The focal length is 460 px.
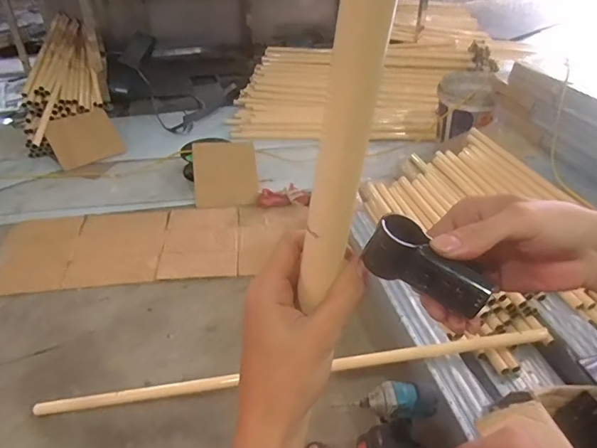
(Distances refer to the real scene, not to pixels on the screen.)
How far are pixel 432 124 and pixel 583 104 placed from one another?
0.845 meters

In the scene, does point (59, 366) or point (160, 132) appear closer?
point (59, 366)

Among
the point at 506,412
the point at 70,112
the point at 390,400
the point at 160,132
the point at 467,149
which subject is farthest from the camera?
the point at 160,132

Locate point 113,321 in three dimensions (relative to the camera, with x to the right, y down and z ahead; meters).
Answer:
(-0.537, 0.284, 1.336)

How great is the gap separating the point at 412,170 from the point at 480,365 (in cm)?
84.9

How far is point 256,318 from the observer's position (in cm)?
29.4

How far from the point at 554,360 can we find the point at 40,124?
2.121m

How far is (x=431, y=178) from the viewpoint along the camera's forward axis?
1573 millimetres

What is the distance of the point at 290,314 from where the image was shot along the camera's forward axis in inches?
11.86

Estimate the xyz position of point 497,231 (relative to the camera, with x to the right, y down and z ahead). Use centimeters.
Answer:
(12.6, 0.5, 29.2)

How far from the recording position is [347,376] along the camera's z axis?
3.661ft

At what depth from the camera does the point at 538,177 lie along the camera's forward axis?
1.485 m

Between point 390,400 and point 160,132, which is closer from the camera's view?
point 390,400

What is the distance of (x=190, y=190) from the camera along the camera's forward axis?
1883 mm

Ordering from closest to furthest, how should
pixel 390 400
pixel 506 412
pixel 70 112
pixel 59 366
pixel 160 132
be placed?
1. pixel 506 412
2. pixel 390 400
3. pixel 59 366
4. pixel 70 112
5. pixel 160 132

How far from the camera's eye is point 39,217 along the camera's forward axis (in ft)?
5.743

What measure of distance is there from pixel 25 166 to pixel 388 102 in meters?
1.878

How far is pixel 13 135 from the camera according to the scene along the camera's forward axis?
2.238m

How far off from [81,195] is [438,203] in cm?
137.6

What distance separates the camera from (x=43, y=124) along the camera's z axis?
2.027 metres

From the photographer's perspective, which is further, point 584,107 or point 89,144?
point 89,144

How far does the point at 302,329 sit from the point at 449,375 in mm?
834

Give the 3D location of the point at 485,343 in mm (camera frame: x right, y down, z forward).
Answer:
(451, 290, 1113)
